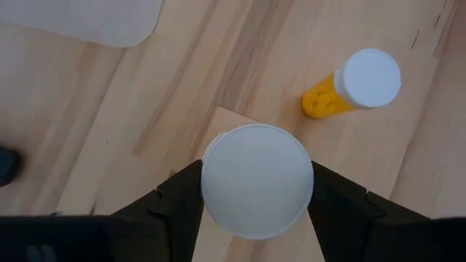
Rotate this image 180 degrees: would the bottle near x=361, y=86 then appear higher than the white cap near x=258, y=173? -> no
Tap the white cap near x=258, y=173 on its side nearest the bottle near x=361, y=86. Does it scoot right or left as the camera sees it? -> left
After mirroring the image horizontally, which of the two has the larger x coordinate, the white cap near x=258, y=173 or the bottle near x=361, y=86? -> the white cap
